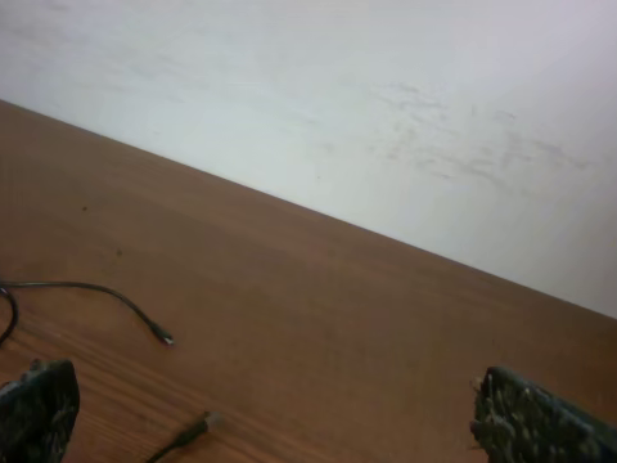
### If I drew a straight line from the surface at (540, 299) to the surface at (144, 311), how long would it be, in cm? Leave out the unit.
53.2

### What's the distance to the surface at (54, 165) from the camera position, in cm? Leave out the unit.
53.0

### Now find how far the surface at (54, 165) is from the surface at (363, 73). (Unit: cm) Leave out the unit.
42.7

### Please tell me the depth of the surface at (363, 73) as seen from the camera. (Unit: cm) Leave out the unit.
55.8

